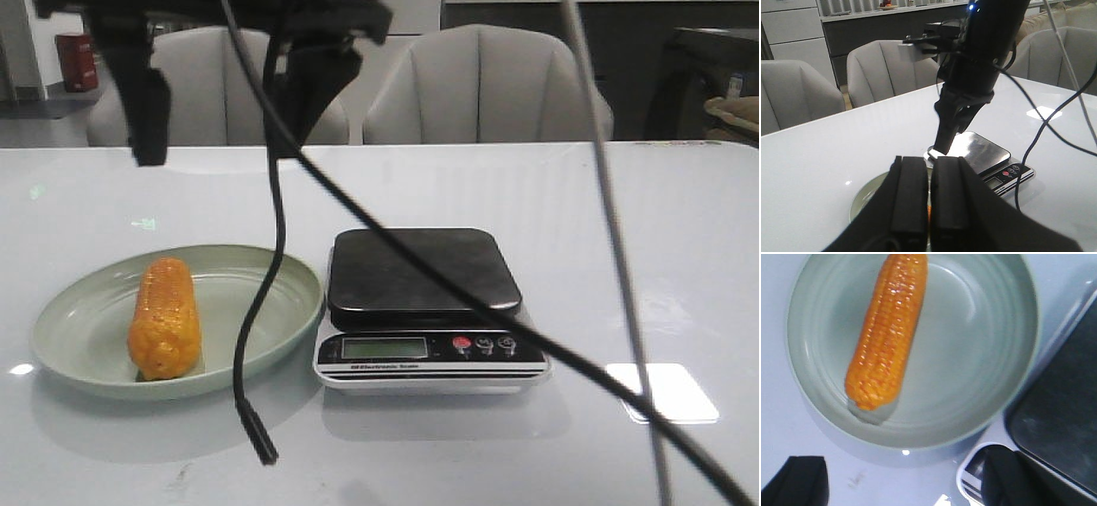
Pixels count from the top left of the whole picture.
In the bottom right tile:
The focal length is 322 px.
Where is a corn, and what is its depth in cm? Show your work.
Pixel: (887, 326)
Endpoints: (863, 323), (913, 336)
Apparent span = √((913 - 863)² + (336 - 323)²) = 52 px
Real span ≈ 3.8 cm
Depth = focal length · real span / apparent span = 322 · 3.8 / 52 = 23.5 cm
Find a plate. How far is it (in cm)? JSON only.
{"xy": [971, 371], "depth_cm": 26.4}
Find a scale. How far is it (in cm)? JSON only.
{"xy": [1070, 405], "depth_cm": 22.8}
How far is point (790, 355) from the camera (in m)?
0.261
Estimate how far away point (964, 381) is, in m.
0.265
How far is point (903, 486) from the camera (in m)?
0.280
